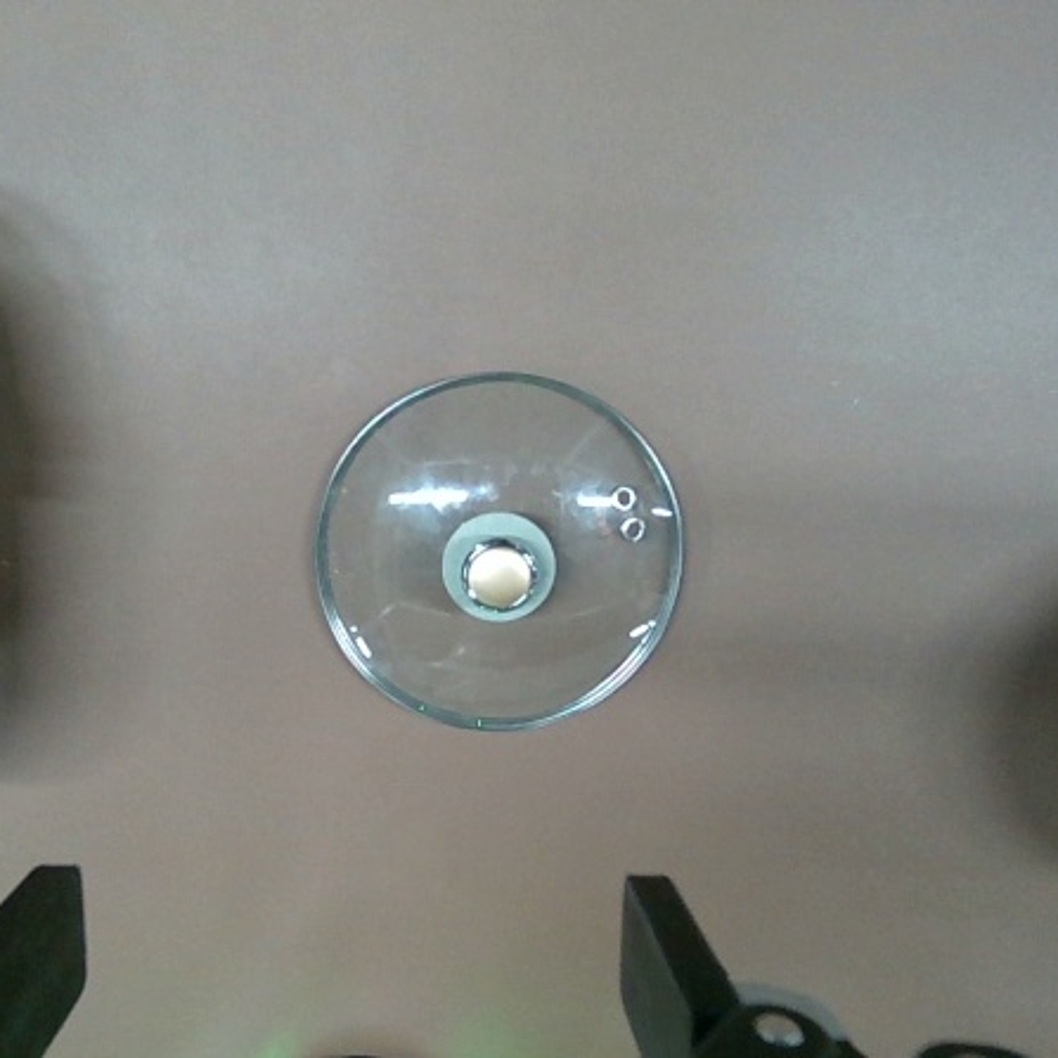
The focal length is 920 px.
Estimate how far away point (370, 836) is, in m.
0.665
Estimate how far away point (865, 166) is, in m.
0.543
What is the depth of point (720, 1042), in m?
0.104
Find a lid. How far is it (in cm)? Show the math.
Pixel: (502, 531)
Edge pixels: (315, 551), (680, 551)
Apparent size = 680 - 315 = 365 px
True size ≈ 24.0 cm
Distance = focal length · true size / apparent size = 920 · 24.0 / 365 = 60.5 cm
